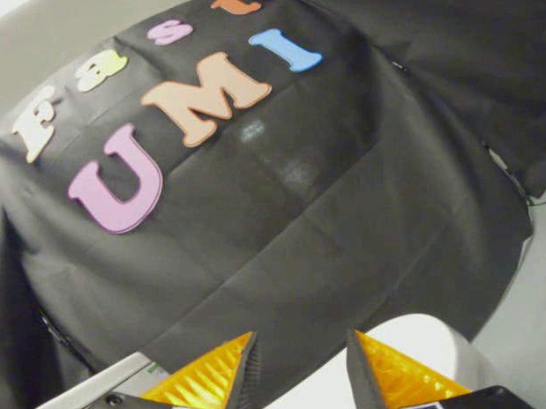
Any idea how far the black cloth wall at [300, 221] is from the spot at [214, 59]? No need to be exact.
~69 cm

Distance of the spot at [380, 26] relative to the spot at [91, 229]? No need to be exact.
About 133 cm apart.

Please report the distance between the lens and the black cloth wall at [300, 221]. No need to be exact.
Around 75 cm.

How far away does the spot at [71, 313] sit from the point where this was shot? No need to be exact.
I'd say 61 cm.

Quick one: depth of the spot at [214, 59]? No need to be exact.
86 cm, roughly.

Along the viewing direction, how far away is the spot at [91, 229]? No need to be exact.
Looks like 74 cm.

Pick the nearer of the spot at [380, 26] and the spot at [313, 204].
It's the spot at [313, 204].

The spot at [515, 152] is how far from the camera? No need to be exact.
About 77 cm from the camera.

